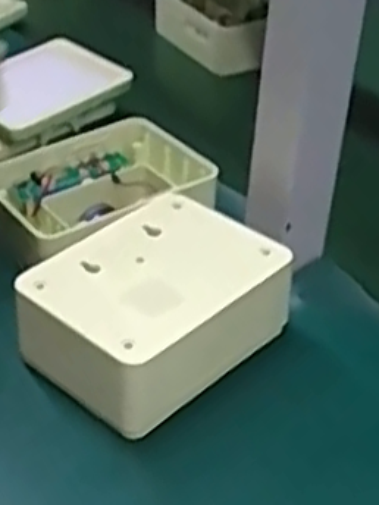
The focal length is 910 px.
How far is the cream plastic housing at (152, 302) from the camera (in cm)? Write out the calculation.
Opposite edges: (49, 380), (251, 228)
Physical size ≈ 15.1 cm
Size in the image = √((251 − 49)² + (380 − 228)²) = 253 px
Distance from the camera = focal length × physical size / size in the image = 910 × 15.1 / 253 = 54.3 cm
